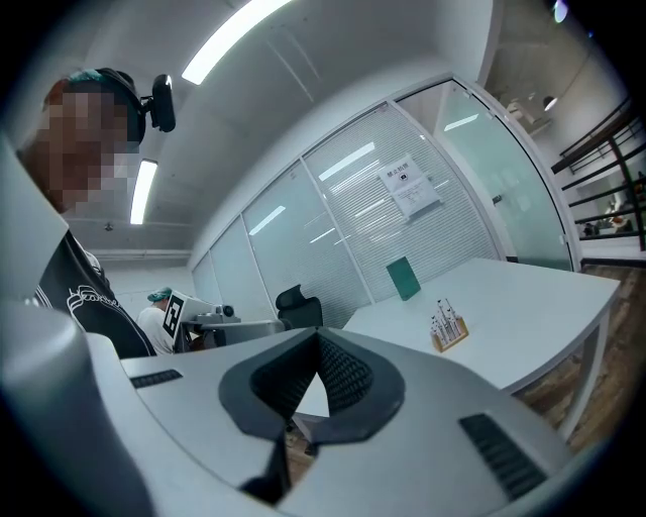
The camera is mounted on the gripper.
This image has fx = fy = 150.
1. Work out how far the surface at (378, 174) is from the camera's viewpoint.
From where the picture was taken, the surface at (378, 174) is about 3.9 ft away.
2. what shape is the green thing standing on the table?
it's a flat rectangle.
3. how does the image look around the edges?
dark corners with strong fisheye distortion
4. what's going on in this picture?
a fisheye view from a gripper shows an office with white tables, frosted glass partitions, and a person in a cap with a blurred face standing on the left.
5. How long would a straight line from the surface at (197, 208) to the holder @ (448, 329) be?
The surface at (197, 208) and the holder @ (448, 329) are 13.3 ft apart.
